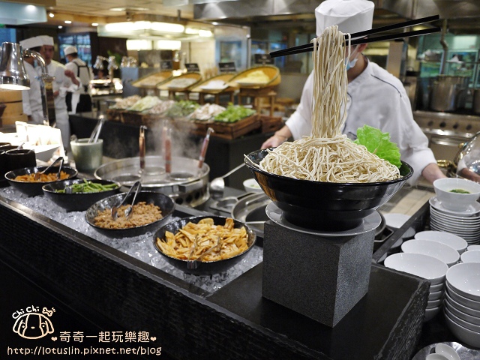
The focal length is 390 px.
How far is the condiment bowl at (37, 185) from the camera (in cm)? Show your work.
Opposite edges: (7, 181), (78, 173)
Physical size: about 36.5 cm
Apparent size = sqrt((78 - 7)^2 + (181 - 173)^2) = 71 px
Distance = focal length * physical size / apparent size = 390 * 36.5 / 71 = 200.5 cm
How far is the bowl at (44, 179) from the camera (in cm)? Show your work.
Opposite edges: (7, 181), (77, 172)
Physical size: about 36.7 cm
Apparent size = sqrt((77 - 7)^2 + (181 - 172)^2) = 71 px
Distance = focal length * physical size / apparent size = 390 * 36.7 / 71 = 201.6 cm
